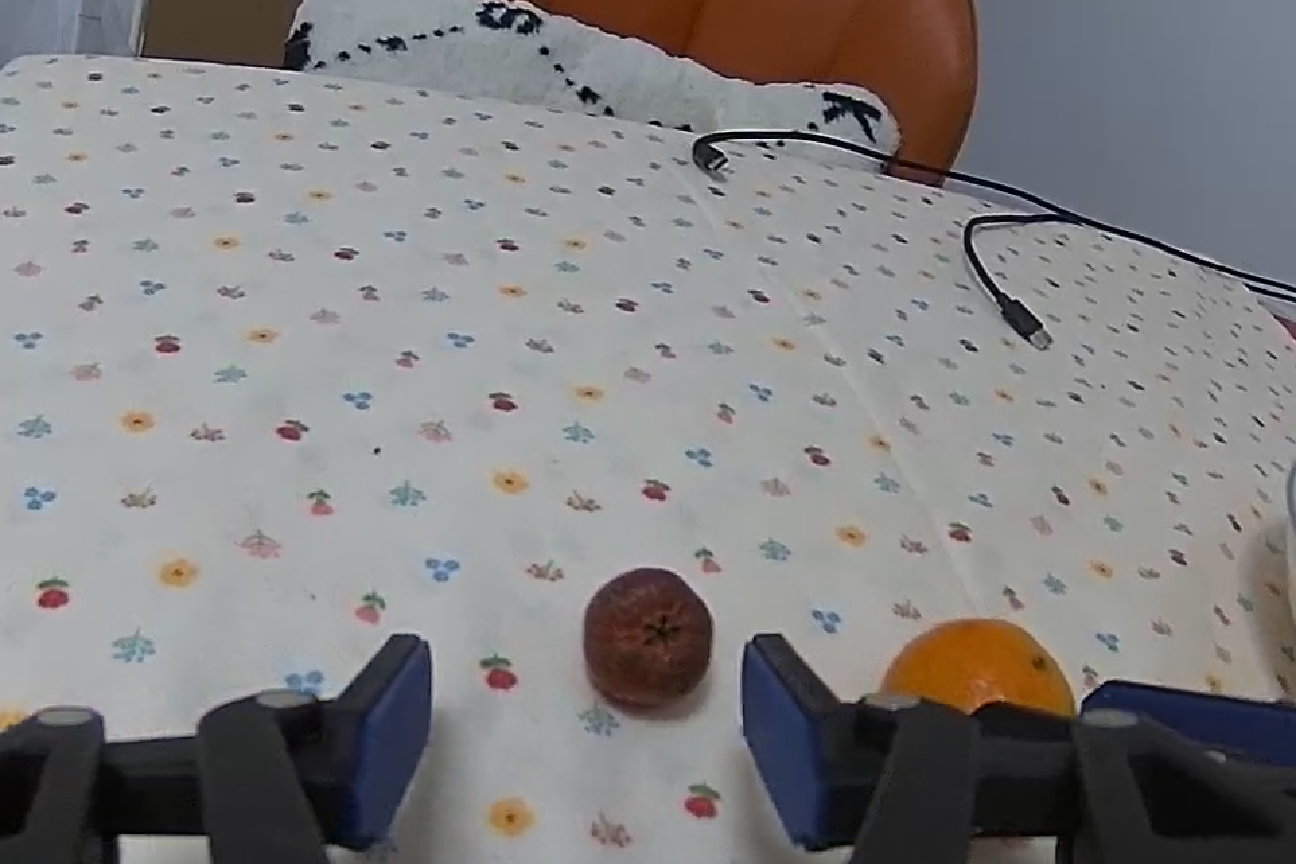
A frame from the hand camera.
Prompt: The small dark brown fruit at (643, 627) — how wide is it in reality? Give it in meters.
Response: 0.025

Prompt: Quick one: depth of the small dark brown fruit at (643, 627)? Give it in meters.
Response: 0.183

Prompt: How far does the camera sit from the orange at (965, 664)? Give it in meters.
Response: 0.179

